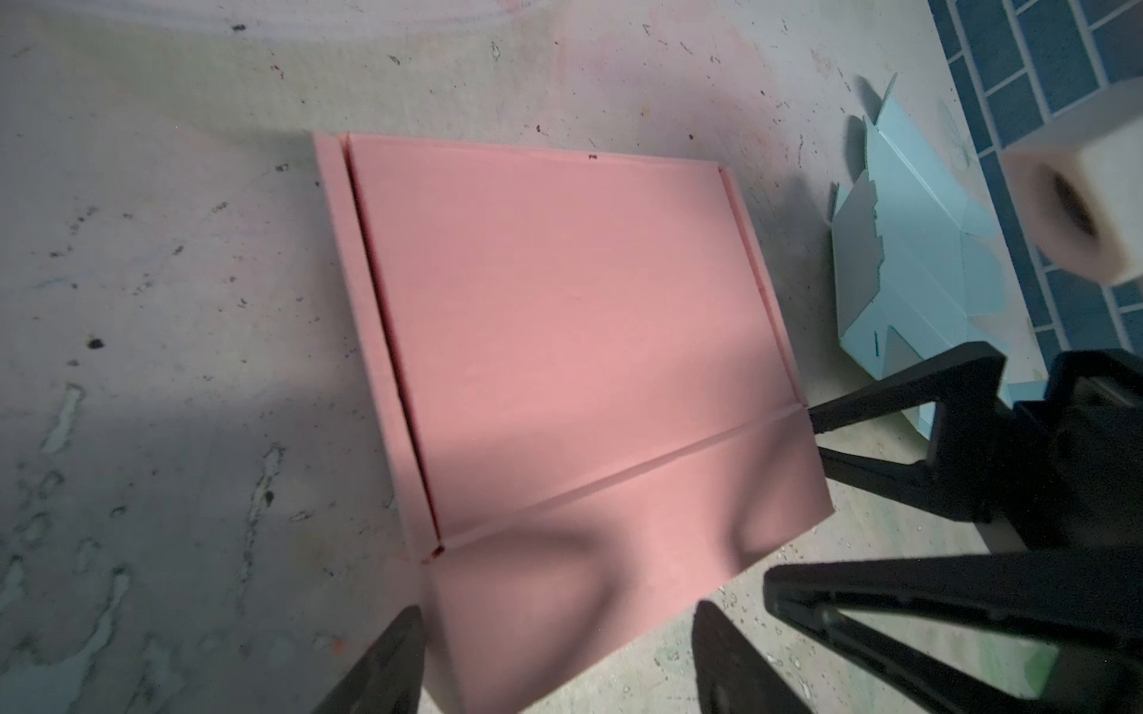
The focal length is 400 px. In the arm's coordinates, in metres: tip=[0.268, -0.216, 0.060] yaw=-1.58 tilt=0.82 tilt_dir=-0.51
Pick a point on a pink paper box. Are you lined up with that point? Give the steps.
Pink paper box: pixel (605, 464)
Going straight down, the gripper lands at: (538, 614)
Error right in the image ≈ 0.022 m
Error up in the image ≈ 0.035 m
Image right, in the arm's axes = (cos(yaw), sin(yaw)) = (cos(-1.58), sin(-1.58)) = (-0.009, -1.000)
Image up, in the arm's axes = (-sin(yaw), cos(yaw)) = (1.000, -0.009)
Move = error right * image right + error up * image up = 0.022 * (-0.009, -1.000) + 0.035 * (1.000, -0.009) = (0.035, -0.022) m
New position = tip + move = (0.268, -0.216) + (0.035, -0.022) = (0.303, -0.238) m
Distance to move = sqrt(0.035^2 + (-0.022)^2) = 0.041 m
Lined up (within 0.02 m)? 0.041 >= 0.02, so no
